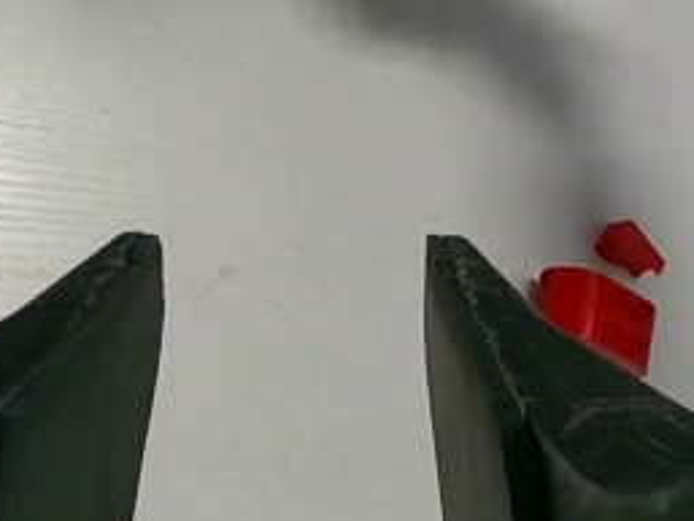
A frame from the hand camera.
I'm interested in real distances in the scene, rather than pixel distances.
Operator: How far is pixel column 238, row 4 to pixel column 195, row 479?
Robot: 19.0 centimetres
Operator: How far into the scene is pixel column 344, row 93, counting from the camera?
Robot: 46.1 centimetres
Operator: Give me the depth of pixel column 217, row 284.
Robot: 41.3 centimetres
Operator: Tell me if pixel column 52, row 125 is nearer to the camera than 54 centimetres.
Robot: yes
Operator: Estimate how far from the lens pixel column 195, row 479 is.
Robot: 39.9 centimetres
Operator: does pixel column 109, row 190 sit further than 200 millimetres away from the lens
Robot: yes
